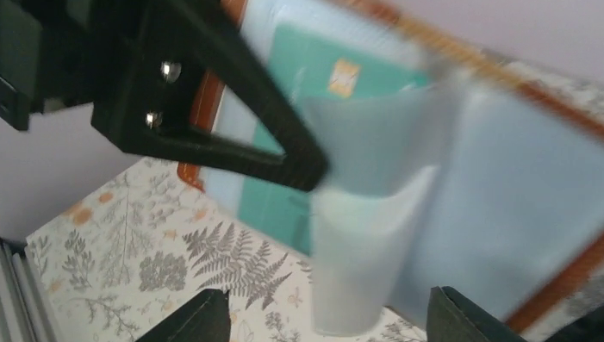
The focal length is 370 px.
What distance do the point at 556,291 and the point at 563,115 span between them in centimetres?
5.9

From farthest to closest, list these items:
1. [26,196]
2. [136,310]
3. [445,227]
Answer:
[26,196] > [136,310] > [445,227]

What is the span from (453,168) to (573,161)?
0.110 ft

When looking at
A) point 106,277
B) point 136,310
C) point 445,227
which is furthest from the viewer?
point 106,277

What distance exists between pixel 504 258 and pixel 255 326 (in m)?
0.315

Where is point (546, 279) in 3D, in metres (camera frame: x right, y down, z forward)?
(0.082, 0.036, 0.117)

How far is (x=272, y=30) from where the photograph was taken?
12.4 cm

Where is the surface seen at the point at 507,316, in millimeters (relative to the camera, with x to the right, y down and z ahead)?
(72, 51, 125)

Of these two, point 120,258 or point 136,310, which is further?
point 120,258

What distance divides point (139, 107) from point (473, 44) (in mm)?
614

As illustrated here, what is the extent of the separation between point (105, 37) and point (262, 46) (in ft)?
0.170

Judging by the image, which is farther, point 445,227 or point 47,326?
point 47,326

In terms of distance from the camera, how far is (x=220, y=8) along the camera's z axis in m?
0.125

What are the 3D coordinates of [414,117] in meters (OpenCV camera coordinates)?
(0.036, -0.017, 0.114)

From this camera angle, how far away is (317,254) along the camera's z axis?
0.140 m

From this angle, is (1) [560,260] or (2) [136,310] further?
(2) [136,310]

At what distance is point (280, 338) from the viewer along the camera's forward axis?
1.208 feet

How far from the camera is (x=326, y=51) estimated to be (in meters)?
0.119

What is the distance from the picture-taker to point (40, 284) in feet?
1.584

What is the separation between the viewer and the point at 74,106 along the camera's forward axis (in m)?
0.135

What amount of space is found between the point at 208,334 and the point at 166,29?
9.1 cm

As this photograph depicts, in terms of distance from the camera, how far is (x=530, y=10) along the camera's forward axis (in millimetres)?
499

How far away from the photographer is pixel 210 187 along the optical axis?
6.38 inches
